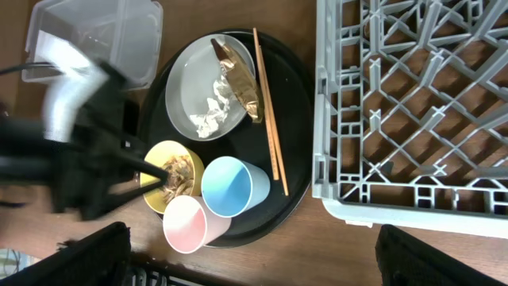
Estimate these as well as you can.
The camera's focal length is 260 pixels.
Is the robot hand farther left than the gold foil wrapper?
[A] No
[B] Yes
A
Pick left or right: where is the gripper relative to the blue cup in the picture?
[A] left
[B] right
B
